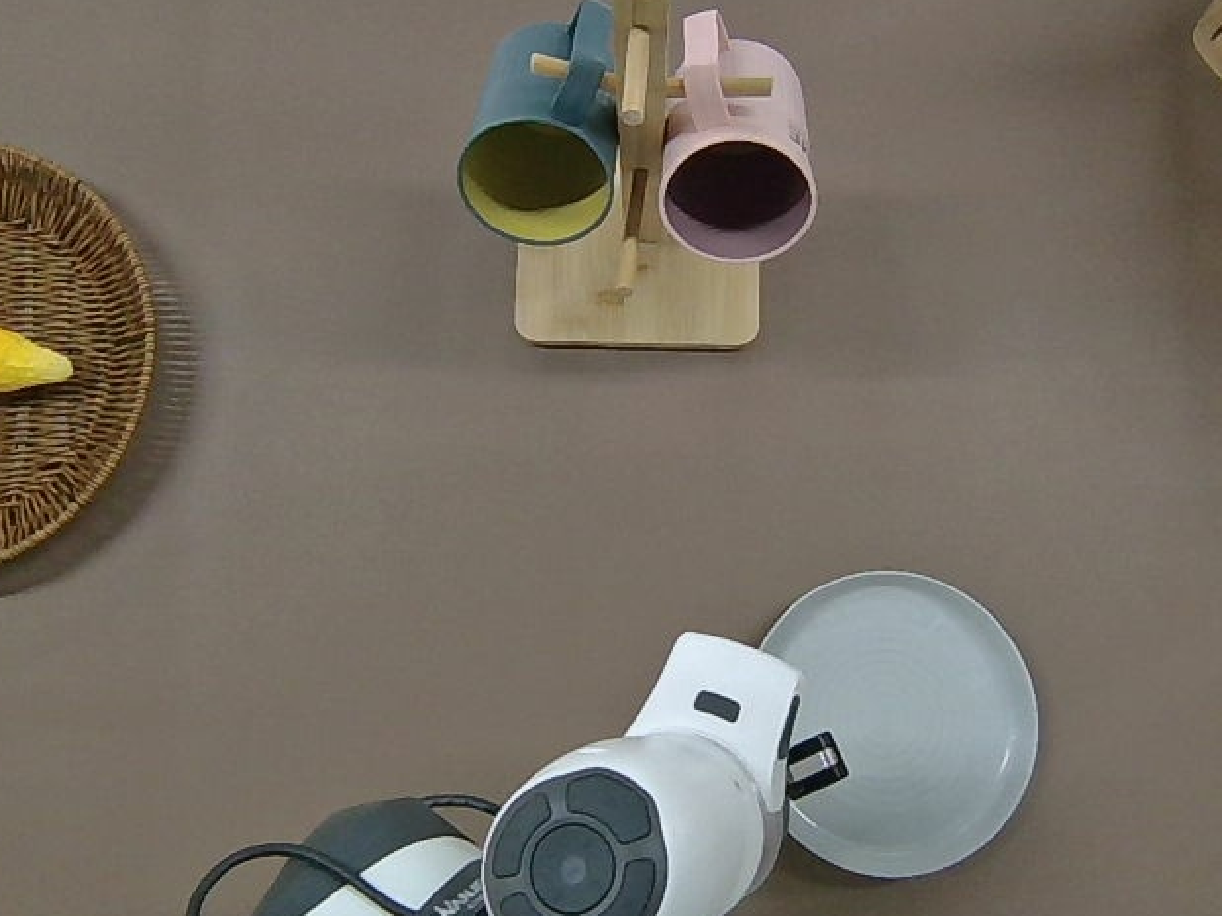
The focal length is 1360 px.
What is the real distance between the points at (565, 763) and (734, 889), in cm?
12.1
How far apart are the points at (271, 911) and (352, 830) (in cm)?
4.4
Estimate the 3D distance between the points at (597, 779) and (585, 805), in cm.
1.1
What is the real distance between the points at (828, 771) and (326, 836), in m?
0.28
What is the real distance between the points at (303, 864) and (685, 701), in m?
0.18
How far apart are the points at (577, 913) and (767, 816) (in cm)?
14.8
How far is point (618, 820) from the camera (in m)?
0.49
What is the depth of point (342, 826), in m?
0.57
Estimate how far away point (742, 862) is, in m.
0.59
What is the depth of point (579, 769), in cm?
50.9
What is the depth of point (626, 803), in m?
0.50
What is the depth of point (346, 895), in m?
0.55
